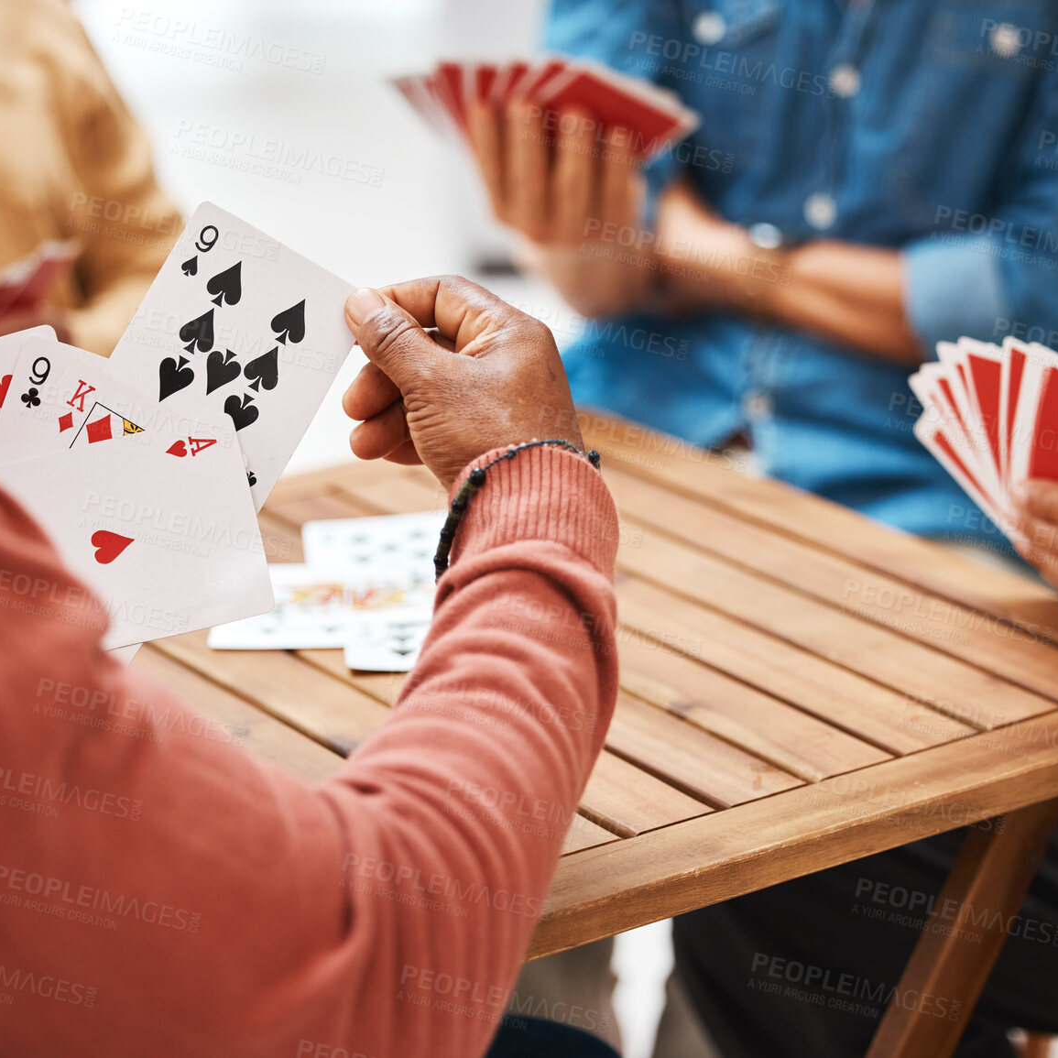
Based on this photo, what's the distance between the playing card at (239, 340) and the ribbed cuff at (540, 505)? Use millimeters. Approx. 141 mm.
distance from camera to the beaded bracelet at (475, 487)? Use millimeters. Approx. 679 mm.
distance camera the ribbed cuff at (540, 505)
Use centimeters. Approx. 66.5 cm.
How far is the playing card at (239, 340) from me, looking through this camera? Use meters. Approx. 0.740 m.
